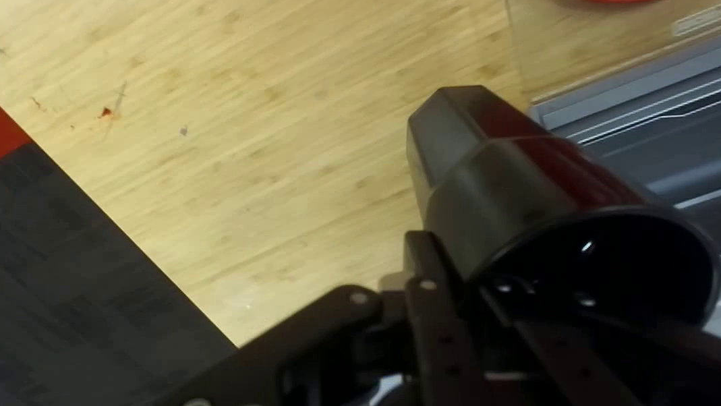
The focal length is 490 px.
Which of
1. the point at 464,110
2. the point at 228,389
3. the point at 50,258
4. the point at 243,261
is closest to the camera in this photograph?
the point at 228,389

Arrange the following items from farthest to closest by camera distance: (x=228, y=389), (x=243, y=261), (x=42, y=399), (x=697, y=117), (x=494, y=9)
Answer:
(x=42, y=399), (x=243, y=261), (x=697, y=117), (x=494, y=9), (x=228, y=389)

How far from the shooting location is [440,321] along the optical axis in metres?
0.106

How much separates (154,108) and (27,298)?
148.8cm

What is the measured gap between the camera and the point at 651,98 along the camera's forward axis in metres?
0.420

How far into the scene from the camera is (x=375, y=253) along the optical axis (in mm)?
562

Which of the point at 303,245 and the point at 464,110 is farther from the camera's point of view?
the point at 303,245

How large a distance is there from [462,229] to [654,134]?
41.0 centimetres

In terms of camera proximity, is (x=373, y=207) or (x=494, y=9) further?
(x=373, y=207)

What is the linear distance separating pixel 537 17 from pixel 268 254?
0.355 meters

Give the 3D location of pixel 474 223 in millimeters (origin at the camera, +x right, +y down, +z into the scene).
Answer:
(32, 6, 138)

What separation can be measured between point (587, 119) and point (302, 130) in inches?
9.90

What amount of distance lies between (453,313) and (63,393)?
2205 millimetres

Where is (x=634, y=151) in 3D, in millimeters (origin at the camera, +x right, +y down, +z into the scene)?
(259, -49, 474)

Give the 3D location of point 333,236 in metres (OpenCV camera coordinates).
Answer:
(-0.030, 0.037, 0.543)

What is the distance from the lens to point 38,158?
130.3cm

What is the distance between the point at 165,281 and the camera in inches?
61.99

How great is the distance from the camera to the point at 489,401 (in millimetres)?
80

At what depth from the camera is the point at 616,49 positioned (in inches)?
17.54

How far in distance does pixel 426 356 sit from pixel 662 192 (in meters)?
0.512

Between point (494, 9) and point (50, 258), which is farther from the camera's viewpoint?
point (50, 258)

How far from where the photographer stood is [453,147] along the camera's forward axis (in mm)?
177

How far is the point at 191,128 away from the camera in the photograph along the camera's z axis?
46.1cm
